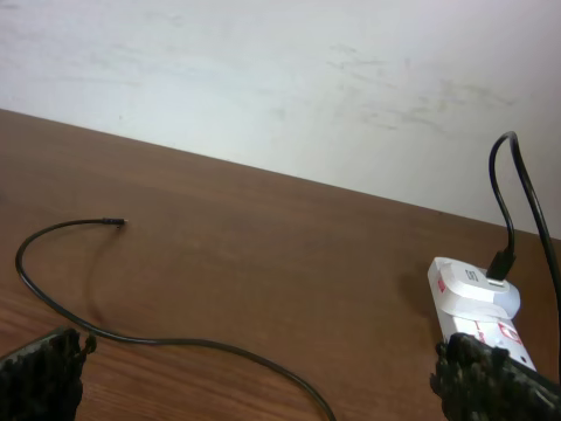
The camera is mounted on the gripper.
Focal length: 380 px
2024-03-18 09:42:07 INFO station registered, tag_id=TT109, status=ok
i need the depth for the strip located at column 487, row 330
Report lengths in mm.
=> 344 mm.
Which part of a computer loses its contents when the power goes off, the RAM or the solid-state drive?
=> The RAM
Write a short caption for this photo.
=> A thin black cable curves across a brown wooden surface, with a white power strip off to the right.
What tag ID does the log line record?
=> The log line records the tag ID TT109.
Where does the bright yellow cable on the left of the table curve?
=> The cable there is black, not yellow; it curves at the far left.
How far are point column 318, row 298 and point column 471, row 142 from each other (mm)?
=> 362 mm.
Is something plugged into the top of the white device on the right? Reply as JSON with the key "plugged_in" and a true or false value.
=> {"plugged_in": true}
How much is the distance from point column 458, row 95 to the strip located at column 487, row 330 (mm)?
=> 341 mm.
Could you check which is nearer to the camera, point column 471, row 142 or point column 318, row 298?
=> Point column 318, row 298.
